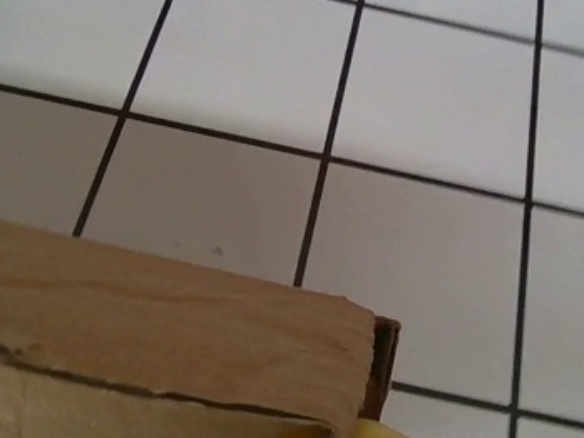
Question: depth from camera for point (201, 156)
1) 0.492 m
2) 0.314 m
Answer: 2

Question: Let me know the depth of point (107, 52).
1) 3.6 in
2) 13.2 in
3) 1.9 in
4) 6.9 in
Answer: 2

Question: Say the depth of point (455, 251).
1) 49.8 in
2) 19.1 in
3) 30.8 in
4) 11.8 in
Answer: 4

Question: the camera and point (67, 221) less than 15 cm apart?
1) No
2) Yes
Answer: 1

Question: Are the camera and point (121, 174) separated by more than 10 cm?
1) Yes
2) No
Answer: 1

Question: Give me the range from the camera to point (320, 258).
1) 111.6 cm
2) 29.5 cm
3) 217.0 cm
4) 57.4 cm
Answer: 2

